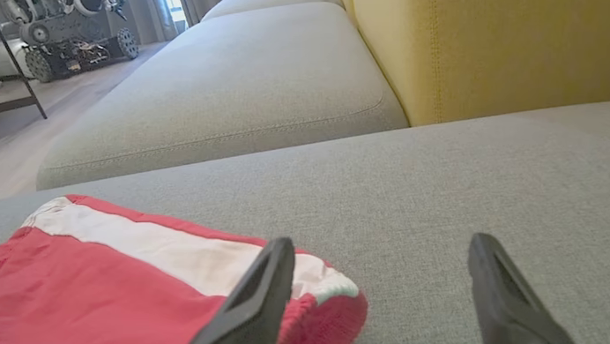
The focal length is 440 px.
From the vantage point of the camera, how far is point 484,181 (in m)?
0.31

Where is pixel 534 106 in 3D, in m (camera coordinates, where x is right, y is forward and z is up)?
(0.310, 0.558, 0.091)

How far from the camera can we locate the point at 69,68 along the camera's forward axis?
321.5cm

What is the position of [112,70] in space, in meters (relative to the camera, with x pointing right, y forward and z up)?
(-1.237, 3.122, 0.654)

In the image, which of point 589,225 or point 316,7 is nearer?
point 589,225

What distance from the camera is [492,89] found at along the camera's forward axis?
55.2 cm

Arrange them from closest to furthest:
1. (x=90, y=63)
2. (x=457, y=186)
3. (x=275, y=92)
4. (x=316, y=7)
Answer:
(x=457, y=186), (x=275, y=92), (x=316, y=7), (x=90, y=63)

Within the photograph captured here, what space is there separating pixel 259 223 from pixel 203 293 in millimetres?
105

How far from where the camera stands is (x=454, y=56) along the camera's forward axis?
543 mm

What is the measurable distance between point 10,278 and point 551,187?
1.159 ft

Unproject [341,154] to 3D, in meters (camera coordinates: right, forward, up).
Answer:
(0.034, 0.405, 0.016)

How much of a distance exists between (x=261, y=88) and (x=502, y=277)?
2.147ft

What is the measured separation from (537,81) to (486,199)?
13.53 inches

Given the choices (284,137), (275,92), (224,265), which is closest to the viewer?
(224,265)

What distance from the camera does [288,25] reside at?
1.16 m

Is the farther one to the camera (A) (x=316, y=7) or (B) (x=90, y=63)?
(B) (x=90, y=63)

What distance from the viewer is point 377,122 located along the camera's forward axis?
648 mm

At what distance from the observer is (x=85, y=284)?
246 millimetres

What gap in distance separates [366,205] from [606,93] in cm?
46.1

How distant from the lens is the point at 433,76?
57.3 centimetres

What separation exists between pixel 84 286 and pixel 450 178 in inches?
9.65

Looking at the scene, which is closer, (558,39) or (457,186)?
(457,186)

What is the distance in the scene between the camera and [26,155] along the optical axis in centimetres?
186.0
